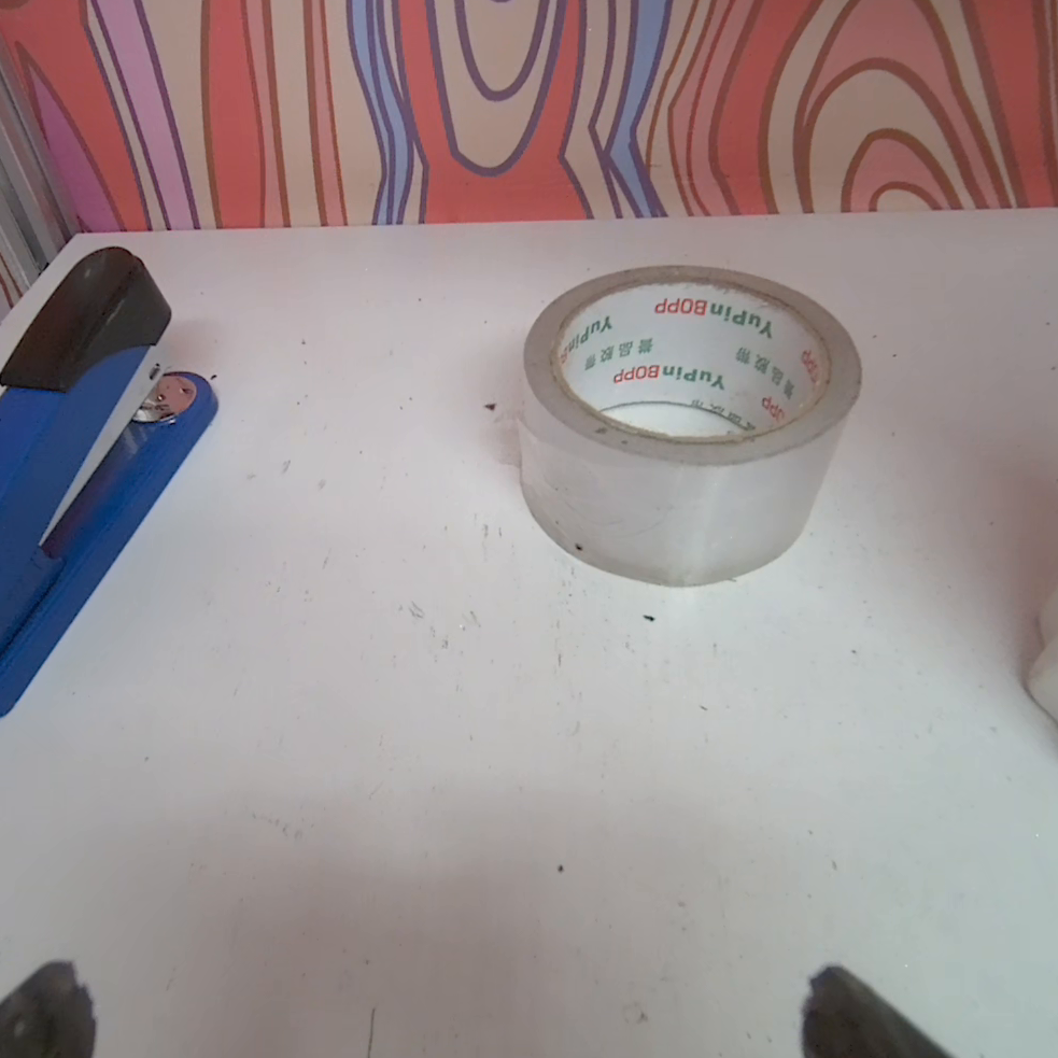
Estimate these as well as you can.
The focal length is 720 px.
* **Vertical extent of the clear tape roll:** 4.6 cm
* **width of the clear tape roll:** 8.4 cm
